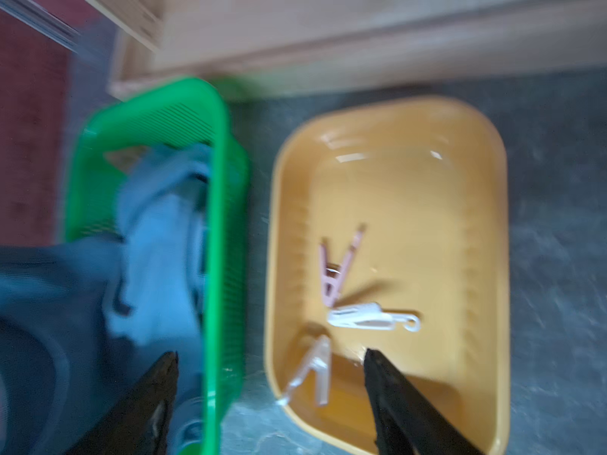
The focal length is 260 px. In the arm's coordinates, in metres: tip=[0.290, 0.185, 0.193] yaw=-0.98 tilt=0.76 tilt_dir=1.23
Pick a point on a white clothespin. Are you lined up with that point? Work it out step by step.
White clothespin: pixel (364, 315)
Where the gripper would land if lowered vertically: (359, 299)
Offset right in the image ~ 0.006 m
Offset up in the image ~ -0.011 m
Image right, in the arm's axes = (cos(yaw), sin(yaw)) = (cos(-0.98), sin(-0.98)) = (0.557, -0.830)
Image up, in the arm's axes = (-sin(yaw), cos(yaw)) = (0.830, 0.557)
Move = offset right * image right + offset up * image up = 0.006 * (0.557, -0.830) + (-0.011) * (0.830, 0.557) = (-0.006, -0.011) m
Target = tip + move = (0.290, 0.185) + (-0.006, -0.011) = (0.284, 0.174) m
Distance to move = sqrt((-0.006)**2 + (-0.011)**2) = 0.013 m
Lined up (within 0.02 m)? 0.013 < 0.02, so yes
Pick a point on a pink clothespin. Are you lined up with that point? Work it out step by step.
Pink clothespin: pixel (331, 277)
Where the gripper would land if lowered vertically: (359, 299)
Offset right in the image ~ -0.025 m
Offset up in the image ~ 0.020 m
Image right, in the arm's axes = (cos(yaw), sin(yaw)) = (cos(-0.98), sin(-0.98)) = (0.557, -0.830)
Image up, in the arm's axes = (-sin(yaw), cos(yaw)) = (0.830, 0.557)
Move = offset right * image right + offset up * image up = -0.025 * (0.557, -0.830) + 0.020 * (0.830, 0.557) = (0.003, 0.032) m
Target = tip + move = (0.290, 0.185) + (0.003, 0.032) = (0.293, 0.217) m
Distance to move = sqrt(0.003**2 + 0.032**2) = 0.032 m
Lined up (within 0.02 m)? 0.032 >= 0.02, so no
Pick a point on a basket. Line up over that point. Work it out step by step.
Basket: pixel (177, 116)
Where the gripper would land if lowered vertically: (359, 299)
Offset right in the image ~ -0.188 m
Offset up in the image ~ 0.192 m
Image right, in the arm's axes = (cos(yaw), sin(yaw)) = (cos(-0.98), sin(-0.98)) = (0.557, -0.830)
Image up, in the arm's axes = (-sin(yaw), cos(yaw)) = (0.830, 0.557)
Move = offset right * image right + offset up * image up = -0.188 * (0.557, -0.830) + 0.192 * (0.830, 0.557) = (0.055, 0.263) m
Target = tip + move = (0.290, 0.185) + (0.055, 0.263) = (0.345, 0.448) m
Distance to move = sqrt(0.055**2 + 0.263**2) = 0.269 m
Lined up to begin with (within 0.02 m)? 0.269 >= 0.02, so no
